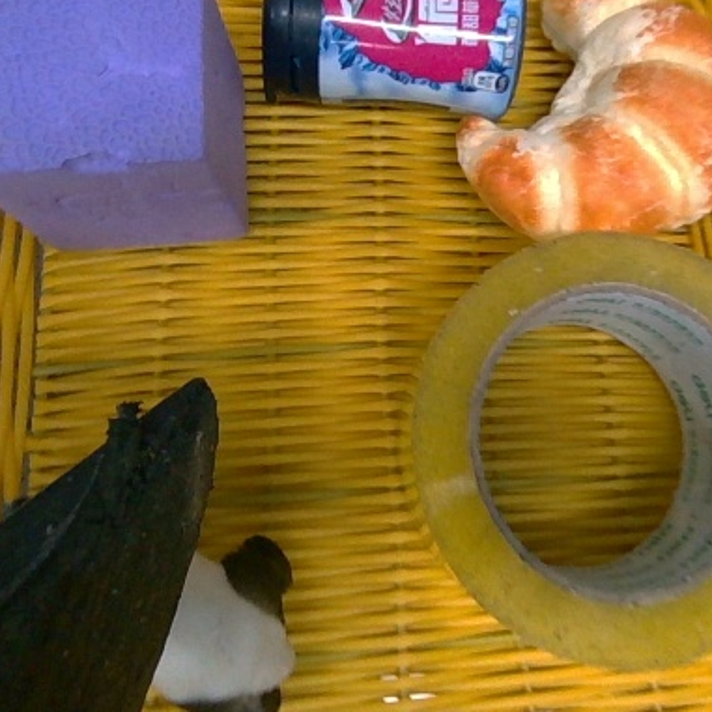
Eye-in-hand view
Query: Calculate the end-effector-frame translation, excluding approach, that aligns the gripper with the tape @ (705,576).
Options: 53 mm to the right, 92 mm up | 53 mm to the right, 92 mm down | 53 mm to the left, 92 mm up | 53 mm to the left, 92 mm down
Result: 53 mm to the right, 92 mm down
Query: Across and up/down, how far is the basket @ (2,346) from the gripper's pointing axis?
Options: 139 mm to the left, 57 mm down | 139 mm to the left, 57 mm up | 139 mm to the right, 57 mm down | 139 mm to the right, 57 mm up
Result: 139 mm to the left, 57 mm down
